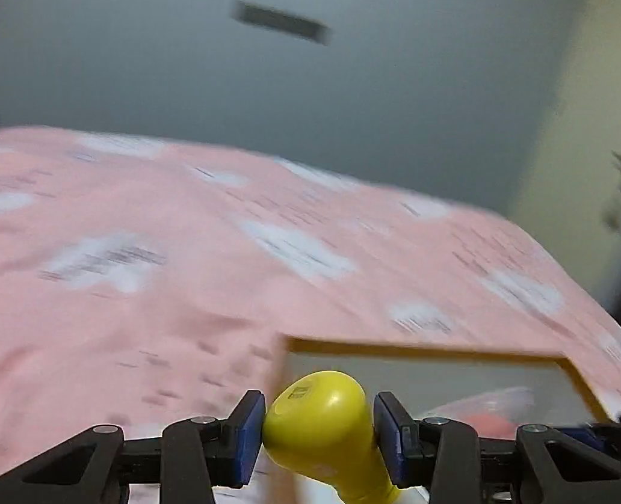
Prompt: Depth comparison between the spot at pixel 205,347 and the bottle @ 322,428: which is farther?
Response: I'd go with the spot at pixel 205,347.

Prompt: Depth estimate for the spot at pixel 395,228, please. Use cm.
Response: The spot at pixel 395,228 sits about 109.9 cm away.

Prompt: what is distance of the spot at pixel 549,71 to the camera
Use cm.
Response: Depth: 228.5 cm.

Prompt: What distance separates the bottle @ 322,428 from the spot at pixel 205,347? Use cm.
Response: I'd say 42.8 cm.

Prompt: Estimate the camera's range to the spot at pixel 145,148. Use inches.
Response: I'd say 45.4 in.

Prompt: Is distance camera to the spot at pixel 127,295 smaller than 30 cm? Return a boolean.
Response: False

